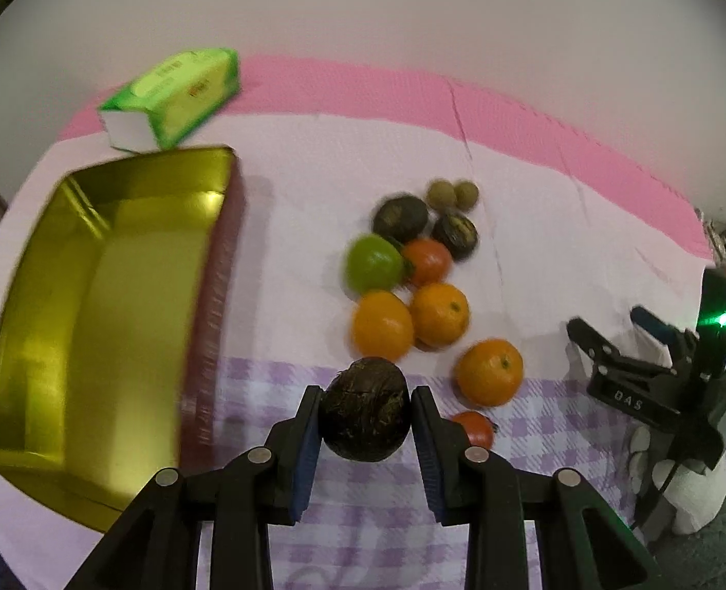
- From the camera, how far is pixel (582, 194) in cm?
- 30.0 centimetres
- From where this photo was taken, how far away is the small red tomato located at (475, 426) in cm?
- 15.1 centimetres
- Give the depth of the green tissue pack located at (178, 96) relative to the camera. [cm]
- 21.5 centimetres
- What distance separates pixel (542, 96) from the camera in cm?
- 34.7 centimetres
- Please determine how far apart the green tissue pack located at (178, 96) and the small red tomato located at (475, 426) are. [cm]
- 35.1 centimetres
